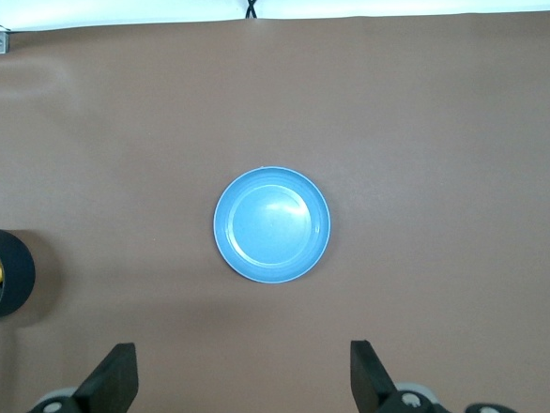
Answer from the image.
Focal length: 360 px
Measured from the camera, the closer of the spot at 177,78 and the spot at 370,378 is the spot at 370,378.
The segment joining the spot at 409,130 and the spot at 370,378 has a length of 597 mm.
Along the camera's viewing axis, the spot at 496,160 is 642 mm out.
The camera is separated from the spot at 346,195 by 641 mm.
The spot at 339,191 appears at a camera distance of 641 mm.
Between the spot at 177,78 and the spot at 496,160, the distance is 583 mm.
